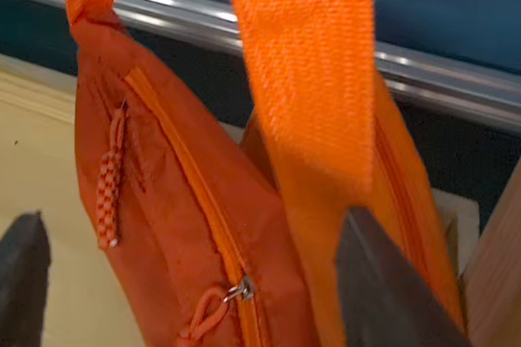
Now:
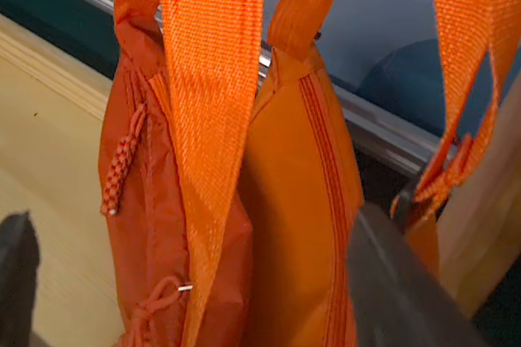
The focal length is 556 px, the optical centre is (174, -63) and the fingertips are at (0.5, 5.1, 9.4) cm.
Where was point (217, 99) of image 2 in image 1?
[314, 33]
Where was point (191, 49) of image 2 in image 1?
out of view
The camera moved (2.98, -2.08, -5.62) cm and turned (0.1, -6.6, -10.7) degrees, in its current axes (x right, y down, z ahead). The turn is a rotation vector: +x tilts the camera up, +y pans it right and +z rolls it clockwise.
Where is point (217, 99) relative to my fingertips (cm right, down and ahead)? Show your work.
Same point in image 1: (314, 33)
Lens distortion: small
With the camera's turn undone = (314, 33) rotated by (-0.1, 6.6, 10.7) degrees = (363, 69)
Shift in x = 363 - 217 = 146 px
Pixels from centre = 363 - 174 = 189 px
Depth = (focal length * move right - pixels from centre * move ahead) / shift = (556 * 2.98 - 189 * (-5.62)) / 146 = (1656.88 - (-1062.18)) / 146 = 2719.06 / 146 = 18.6 cm
Right of the camera ~ 1.4 cm
Down from the camera ~ 5.1 cm
From the fingertips = (right, down, depth) - fingertips = (1.4, 5.1, 18.6) - (0.5, 5.1, 9.4) = (0.9, 0.0, 9.2) cm
Is that point where the fingertips would close? no
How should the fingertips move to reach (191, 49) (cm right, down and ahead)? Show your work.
Same point in image 1: out of view, so can't triangulate
Depth ~ 19.3 cm
Right of the camera ~ 0.6 cm
Down from the camera ~ 3.6 cm
From the fingertips = (right, down, depth) - fingertips = (0.6, 3.6, 19.3) - (0.5, 5.1, 9.4) = (0.1, -1.5, 9.9) cm
Is that point where the fingertips would close? no
